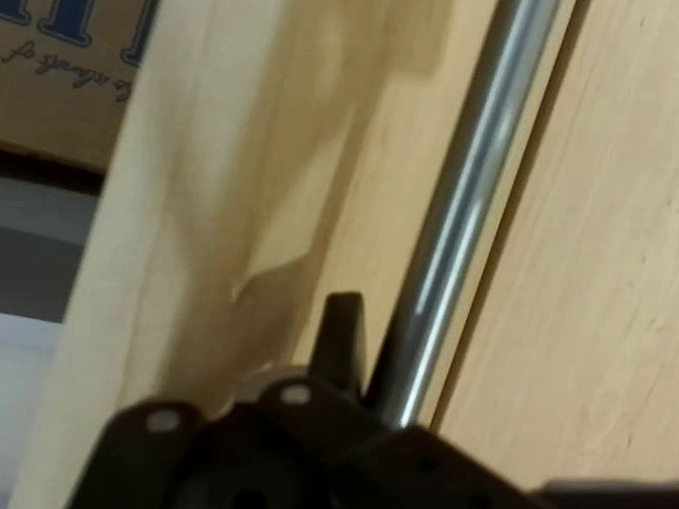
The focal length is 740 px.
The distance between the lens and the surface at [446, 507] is 8.4 cm.
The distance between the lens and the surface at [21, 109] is 38.7 cm.
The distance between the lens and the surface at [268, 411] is 11.3 cm.
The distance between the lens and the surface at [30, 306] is 49.2 cm.
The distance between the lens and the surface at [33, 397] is 54.1 cm.
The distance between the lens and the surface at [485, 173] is 13.6 cm.
